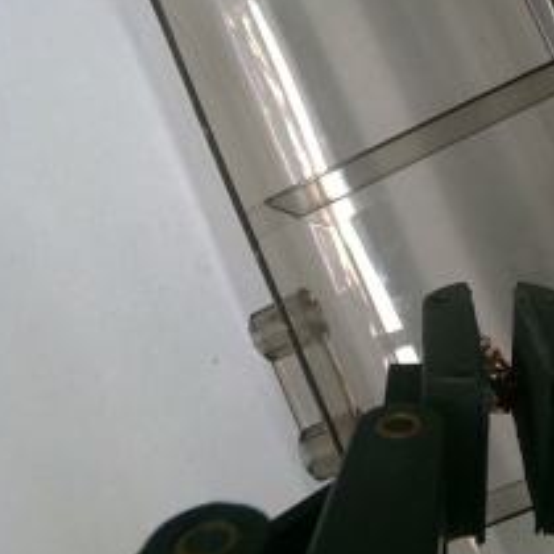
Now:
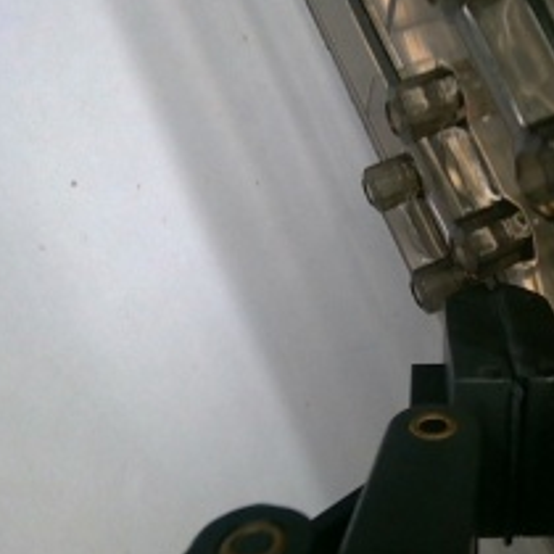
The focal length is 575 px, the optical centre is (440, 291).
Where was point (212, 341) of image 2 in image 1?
hidden
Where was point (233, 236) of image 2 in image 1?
[481, 226]
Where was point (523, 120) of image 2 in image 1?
out of view
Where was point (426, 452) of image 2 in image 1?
on the gripper
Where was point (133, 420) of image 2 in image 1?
hidden
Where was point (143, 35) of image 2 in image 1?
[397, 43]
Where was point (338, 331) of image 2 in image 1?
out of view
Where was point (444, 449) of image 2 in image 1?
on the gripper
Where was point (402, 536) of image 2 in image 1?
on the gripper
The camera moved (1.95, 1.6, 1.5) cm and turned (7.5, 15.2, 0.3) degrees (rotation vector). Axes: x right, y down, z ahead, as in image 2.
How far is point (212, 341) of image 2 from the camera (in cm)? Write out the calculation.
In image 1: hidden, so can't triangulate
Estimated depth ≈ 13.2 cm
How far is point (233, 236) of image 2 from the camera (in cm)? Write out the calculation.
In image 1: (481, 226)
Lens distortion: small
Corrected for the turn = (481, 226) rotated by (-7.5, -15.2, -0.3) degrees = (327, 302)
Shift in x = 327 - 233 = 94 px
Pixels from centre = 327 - 440 = -113 px
Depth = (focal length · move right - pixels from centre · move ahead) / shift = (575 · 1.95 - (-113) · 1.5) / 94 = (1121.25 - (-169.5)) / 94 = 1290.75 / 94 = 13.7 cm
